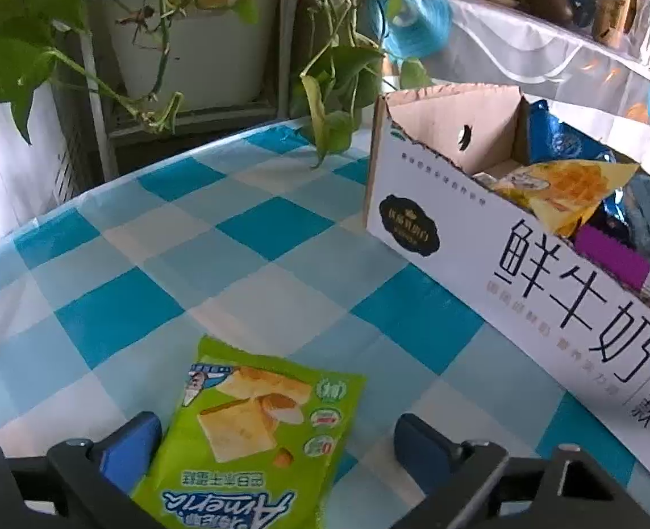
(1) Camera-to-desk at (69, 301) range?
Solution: roughly 20.0 cm
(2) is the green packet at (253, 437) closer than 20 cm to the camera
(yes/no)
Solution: yes
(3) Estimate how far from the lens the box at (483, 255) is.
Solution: roughly 19.1 cm
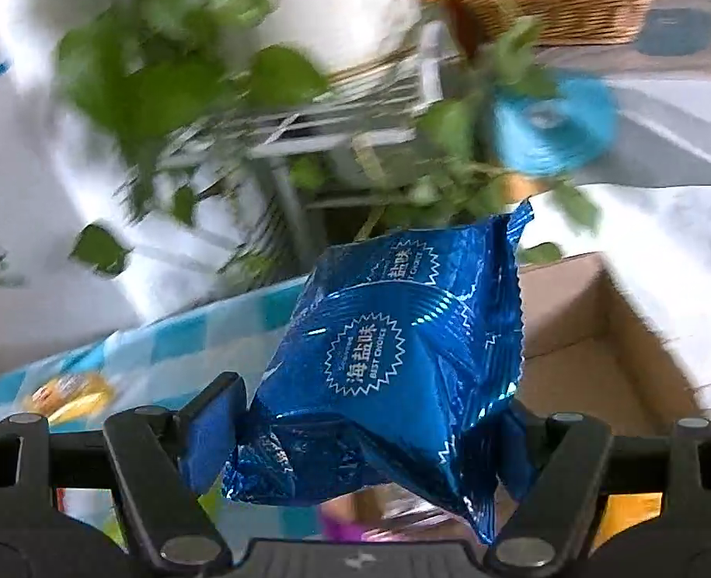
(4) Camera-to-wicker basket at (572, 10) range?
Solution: roughly 42.5 cm
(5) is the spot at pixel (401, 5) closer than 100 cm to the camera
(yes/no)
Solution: yes
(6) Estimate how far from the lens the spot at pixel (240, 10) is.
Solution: roughly 31.7 cm
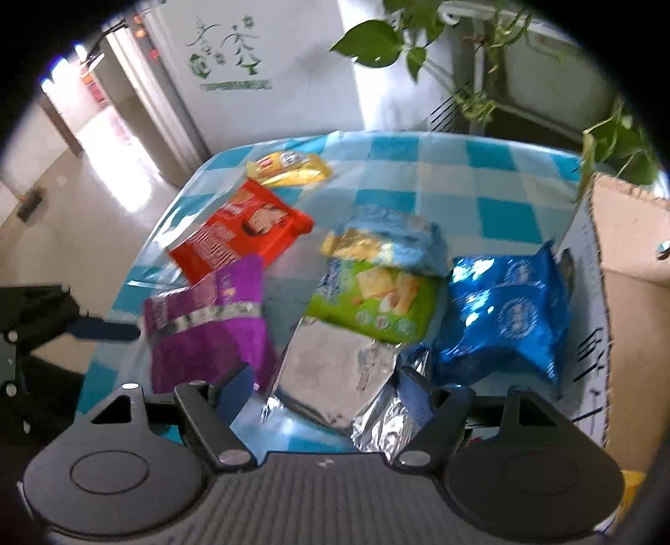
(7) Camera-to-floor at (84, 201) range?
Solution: roughly 136.2 cm
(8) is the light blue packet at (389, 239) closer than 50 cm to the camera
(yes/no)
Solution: yes
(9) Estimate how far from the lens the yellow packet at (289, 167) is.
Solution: roughly 30.5 cm
